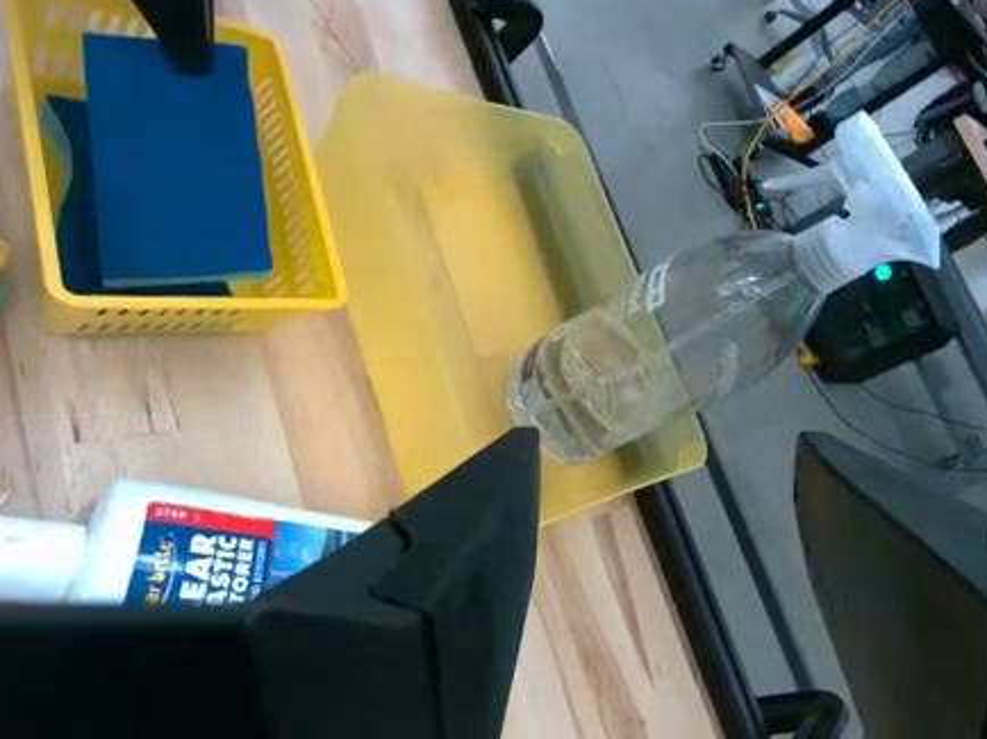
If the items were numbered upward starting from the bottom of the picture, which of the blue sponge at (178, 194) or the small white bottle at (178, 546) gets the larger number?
the blue sponge

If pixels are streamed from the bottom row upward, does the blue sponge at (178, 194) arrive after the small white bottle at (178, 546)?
yes

